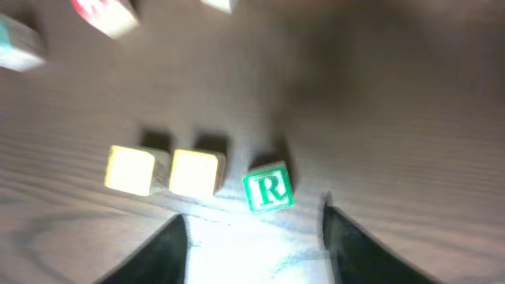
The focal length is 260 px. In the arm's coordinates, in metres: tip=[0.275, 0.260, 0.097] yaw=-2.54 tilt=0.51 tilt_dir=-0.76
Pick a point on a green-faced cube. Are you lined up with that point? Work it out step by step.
Green-faced cube: pixel (267, 184)
Spot straight below the gripper: (263, 201)
Gap right in the picture ~ 0.002 m
Gap up in the picture ~ 0.011 m
Picture right, in the arm's axes = (cos(yaw), sin(yaw)) = (cos(-2.54), sin(-2.54)) = (-0.824, -0.566)
Picture up, in the arm's axes = (-sin(yaw), cos(yaw)) = (0.566, -0.824)
Move = gap right * picture right + gap up * picture up = 0.002 * (-0.824, -0.566) + 0.011 * (0.566, -0.824) = (0.005, -0.010) m
New position = tip + move = (0.275, 0.260) + (0.005, -0.010) = (0.280, 0.250) m
Distance to move = sqrt(0.005**2 + (-0.010)**2) = 0.011 m
Lined up (within 0.02 m)? 0.011 < 0.02, so yes
